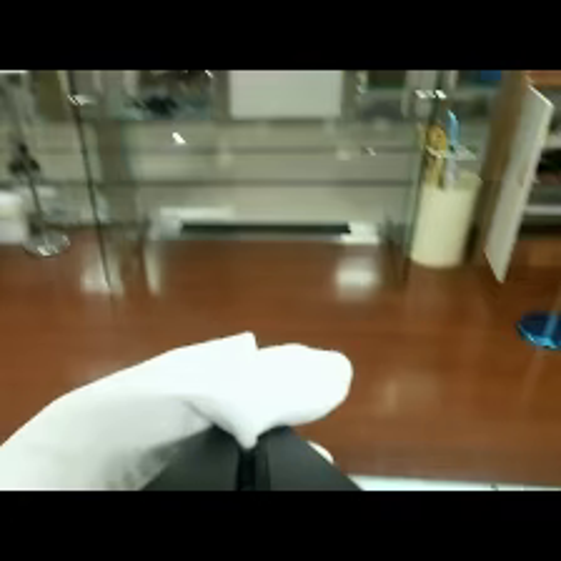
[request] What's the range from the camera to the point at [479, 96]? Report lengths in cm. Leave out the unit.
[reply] 102.8
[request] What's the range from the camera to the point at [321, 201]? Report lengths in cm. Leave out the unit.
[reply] 128.6
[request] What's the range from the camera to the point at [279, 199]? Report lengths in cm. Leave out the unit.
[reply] 129.8
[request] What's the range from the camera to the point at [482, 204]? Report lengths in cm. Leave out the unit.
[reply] 113.5
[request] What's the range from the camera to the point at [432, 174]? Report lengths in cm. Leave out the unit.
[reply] 110.0
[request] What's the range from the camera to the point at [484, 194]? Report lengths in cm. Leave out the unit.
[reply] 112.3
